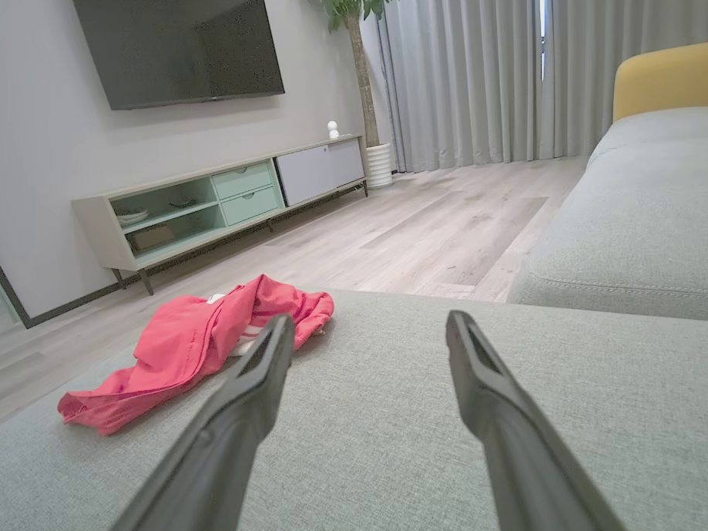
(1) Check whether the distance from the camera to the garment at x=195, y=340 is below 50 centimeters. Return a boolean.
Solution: True
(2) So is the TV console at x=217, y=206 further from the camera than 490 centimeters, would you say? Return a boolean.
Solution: False
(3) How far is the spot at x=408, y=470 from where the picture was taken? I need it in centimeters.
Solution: 22 centimeters.
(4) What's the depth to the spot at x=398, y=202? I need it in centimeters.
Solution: 278 centimeters.
